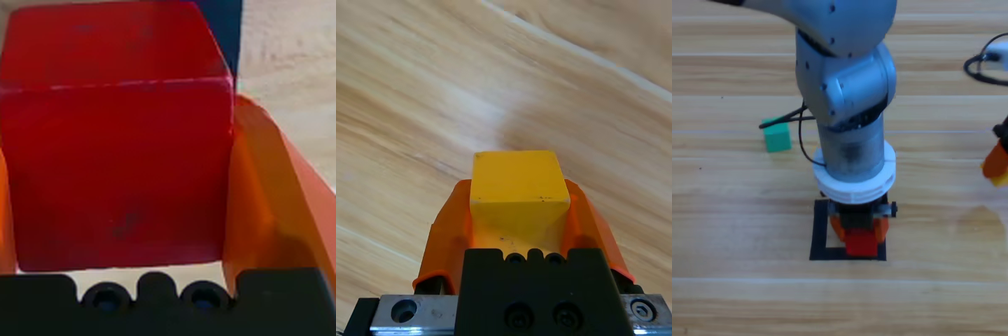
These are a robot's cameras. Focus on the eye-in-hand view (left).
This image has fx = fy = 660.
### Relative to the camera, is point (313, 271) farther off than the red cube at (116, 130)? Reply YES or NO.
NO

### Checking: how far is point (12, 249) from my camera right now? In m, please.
It's roughly 0.118 m from the lens.

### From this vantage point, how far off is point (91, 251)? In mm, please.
That's 126 mm.

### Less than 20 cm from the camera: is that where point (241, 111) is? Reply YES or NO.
YES

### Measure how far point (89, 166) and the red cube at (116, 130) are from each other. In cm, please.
0.9 cm

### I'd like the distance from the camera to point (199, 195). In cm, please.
About 12.2 cm.

